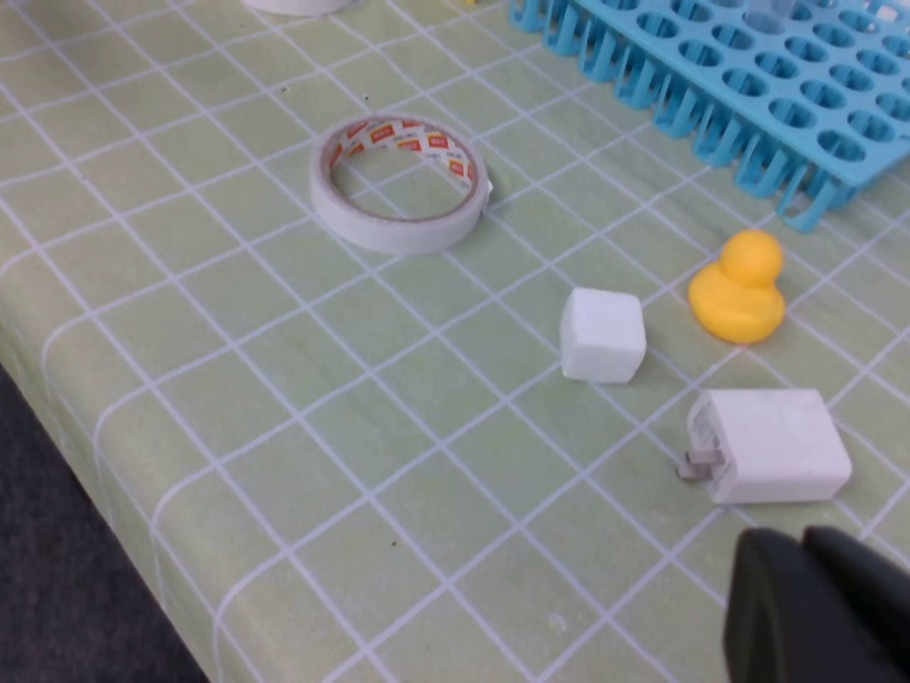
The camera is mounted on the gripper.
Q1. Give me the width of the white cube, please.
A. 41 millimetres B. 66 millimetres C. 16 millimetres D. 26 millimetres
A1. A. 41 millimetres

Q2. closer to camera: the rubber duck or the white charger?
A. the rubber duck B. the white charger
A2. B. the white charger

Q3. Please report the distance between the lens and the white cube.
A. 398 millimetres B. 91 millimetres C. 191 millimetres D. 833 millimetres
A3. A. 398 millimetres

